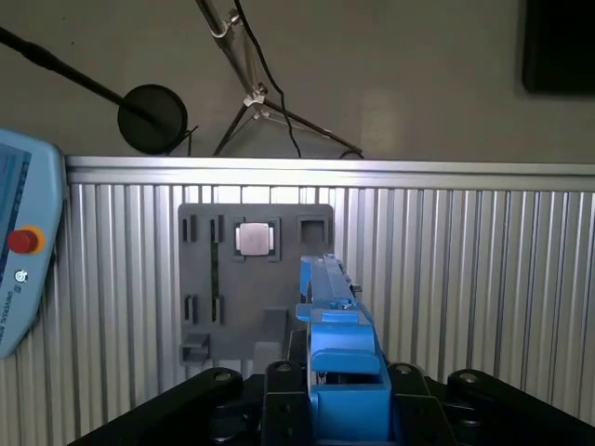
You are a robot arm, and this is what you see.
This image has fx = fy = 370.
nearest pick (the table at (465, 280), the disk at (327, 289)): The disk
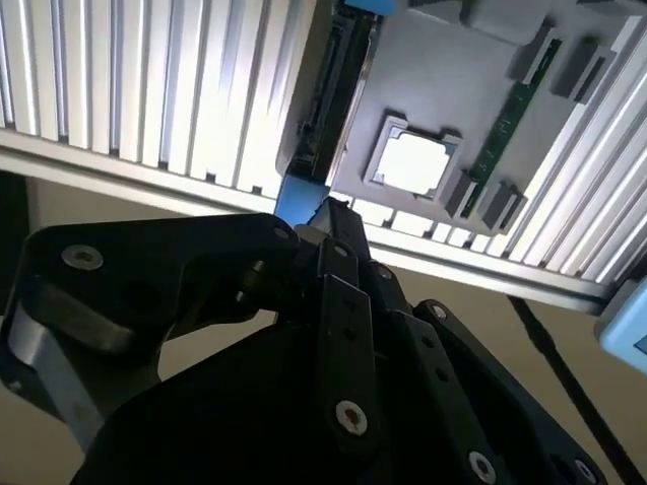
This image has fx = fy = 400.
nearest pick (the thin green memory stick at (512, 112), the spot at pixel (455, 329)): The spot at pixel (455, 329)
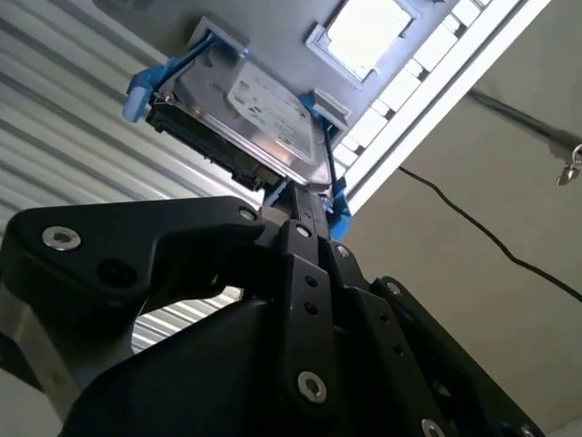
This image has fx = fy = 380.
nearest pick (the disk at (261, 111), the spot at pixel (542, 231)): The disk at (261, 111)
